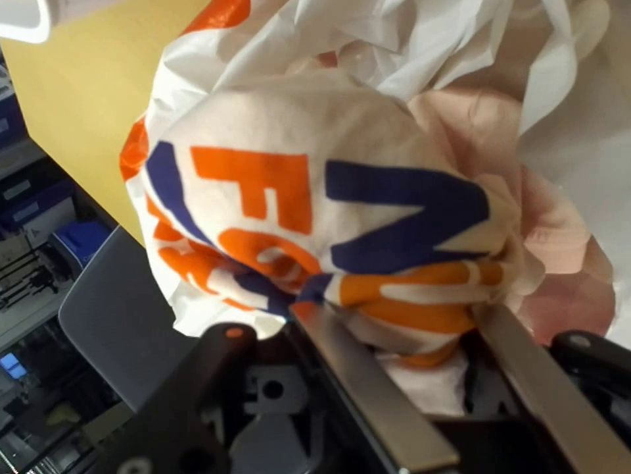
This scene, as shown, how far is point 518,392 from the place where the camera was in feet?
0.315

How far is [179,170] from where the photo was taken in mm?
113

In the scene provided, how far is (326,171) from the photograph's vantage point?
10.6 cm

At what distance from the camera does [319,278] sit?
115mm

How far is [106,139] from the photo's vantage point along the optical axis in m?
0.639

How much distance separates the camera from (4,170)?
3521 millimetres

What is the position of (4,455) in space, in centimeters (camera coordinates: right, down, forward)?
(-306.4, 215.8, 469.2)

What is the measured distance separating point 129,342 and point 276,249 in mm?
769

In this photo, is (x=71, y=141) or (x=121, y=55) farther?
(x=71, y=141)

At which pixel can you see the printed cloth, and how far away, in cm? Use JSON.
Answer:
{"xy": [331, 218], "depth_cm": 10.8}

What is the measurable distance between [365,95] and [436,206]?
0.030m

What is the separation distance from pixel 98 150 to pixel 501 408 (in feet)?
2.265

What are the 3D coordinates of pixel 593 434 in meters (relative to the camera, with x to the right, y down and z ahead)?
(0.046, 0.033, 0.081)

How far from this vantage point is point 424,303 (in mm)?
111

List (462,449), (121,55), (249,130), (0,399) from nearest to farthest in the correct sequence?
(462,449)
(249,130)
(121,55)
(0,399)

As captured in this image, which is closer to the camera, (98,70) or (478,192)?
(478,192)

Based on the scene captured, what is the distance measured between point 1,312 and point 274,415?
557.2cm

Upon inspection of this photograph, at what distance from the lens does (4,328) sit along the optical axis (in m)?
4.662
